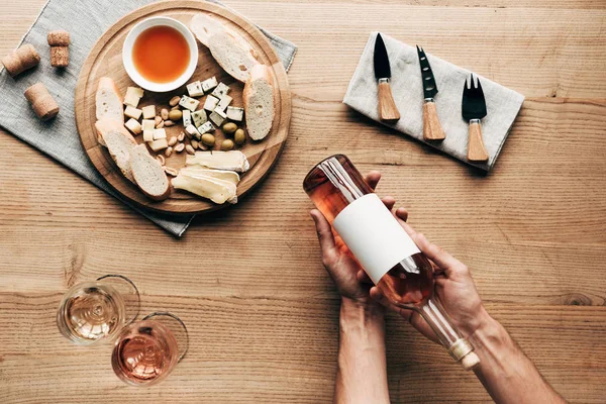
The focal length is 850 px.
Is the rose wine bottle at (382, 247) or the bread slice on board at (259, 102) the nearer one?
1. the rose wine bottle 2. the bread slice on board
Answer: 1
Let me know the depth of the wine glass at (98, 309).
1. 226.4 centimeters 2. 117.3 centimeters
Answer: 2
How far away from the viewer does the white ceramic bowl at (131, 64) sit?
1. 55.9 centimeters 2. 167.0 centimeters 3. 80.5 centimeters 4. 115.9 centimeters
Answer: 4
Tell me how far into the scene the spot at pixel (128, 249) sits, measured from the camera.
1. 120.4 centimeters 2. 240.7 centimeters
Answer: 1
